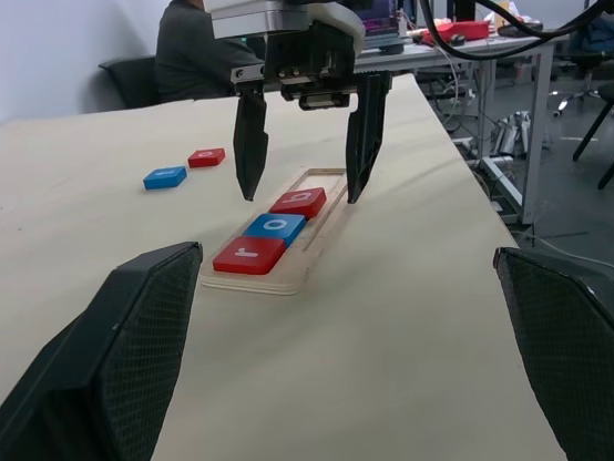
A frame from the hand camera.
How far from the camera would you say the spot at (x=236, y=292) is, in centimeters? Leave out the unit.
23.5
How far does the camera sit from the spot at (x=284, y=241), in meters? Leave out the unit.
0.257
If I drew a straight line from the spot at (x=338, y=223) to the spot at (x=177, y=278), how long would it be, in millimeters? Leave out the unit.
205
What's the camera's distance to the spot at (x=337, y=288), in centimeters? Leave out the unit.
22.6
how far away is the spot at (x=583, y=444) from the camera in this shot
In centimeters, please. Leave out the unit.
6.8
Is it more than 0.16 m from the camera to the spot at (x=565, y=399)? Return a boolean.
False
